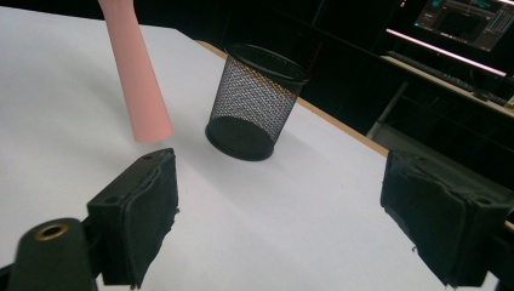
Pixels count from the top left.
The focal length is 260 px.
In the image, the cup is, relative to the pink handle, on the right.
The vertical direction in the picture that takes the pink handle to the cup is up.
